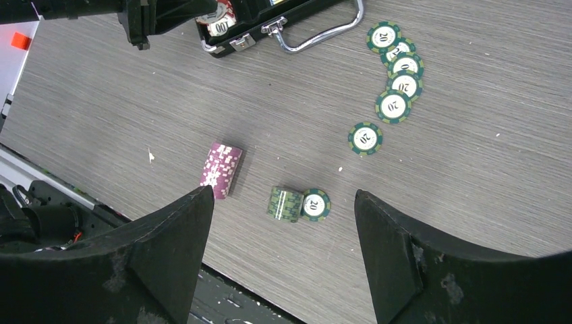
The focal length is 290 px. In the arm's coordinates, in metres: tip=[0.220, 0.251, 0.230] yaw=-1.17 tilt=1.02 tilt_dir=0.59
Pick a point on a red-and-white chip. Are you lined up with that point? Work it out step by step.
Red-and-white chip: pixel (221, 163)
Where the gripper would land, going straight down: (336, 195)
Gap right in the picture ≈ -0.134 m
Gap up in the picture ≈ 0.038 m
Picture right, in the arm's axes = (cos(yaw), sin(yaw)) = (cos(-1.17), sin(-1.17)) = (0.390, -0.921)
Picture up, in the arm's axes = (-sin(yaw), cos(yaw)) = (0.921, 0.390)
Move = gap right * picture right + gap up * picture up = -0.134 * (0.390, -0.921) + 0.038 * (0.921, 0.390) = (-0.017, 0.138) m
Target = tip + move = (0.220, 0.251) + (-0.017, 0.138) = (0.203, 0.389) m
Distance to move = sqrt((-0.017)^2 + 0.138^2) = 0.139 m
Lined up (within 0.02 m)? 0.139 >= 0.02, so no
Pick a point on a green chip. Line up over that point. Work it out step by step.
Green chip: pixel (366, 135)
Where the gripper would land, going straight down: (336, 195)
Gap right in the picture ≈ 0.038 m
Gap up in the picture ≈ 0.072 m
Picture right, in the arm's axes = (cos(yaw), sin(yaw)) = (cos(-1.17), sin(-1.17)) = (0.390, -0.921)
Picture up, in the arm's axes = (-sin(yaw), cos(yaw)) = (0.921, 0.390)
Move = gap right * picture right + gap up * picture up = 0.038 * (0.390, -0.921) + 0.072 * (0.921, 0.390) = (0.081, -0.007) m
Target = tip + move = (0.220, 0.251) + (0.081, -0.007) = (0.301, 0.244) m
Distance to move = sqrt(0.081^2 + (-0.007)^2) = 0.081 m
Lined up already (within 0.02 m)? 0.081 >= 0.02, so no
